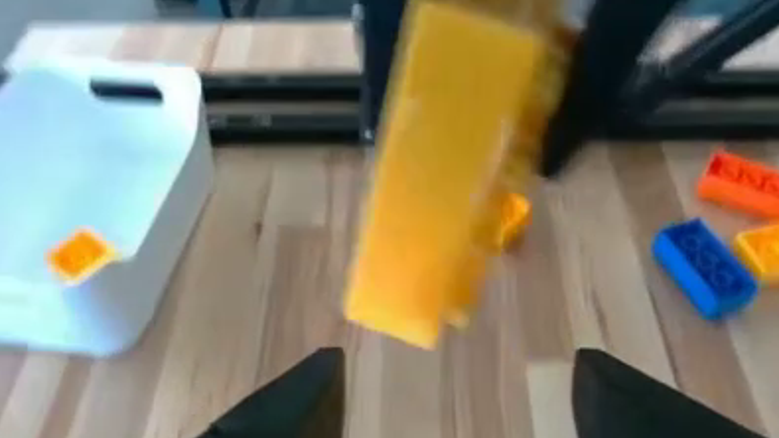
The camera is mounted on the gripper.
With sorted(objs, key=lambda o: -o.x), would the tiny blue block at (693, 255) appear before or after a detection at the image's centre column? before
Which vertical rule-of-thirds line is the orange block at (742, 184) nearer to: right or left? right
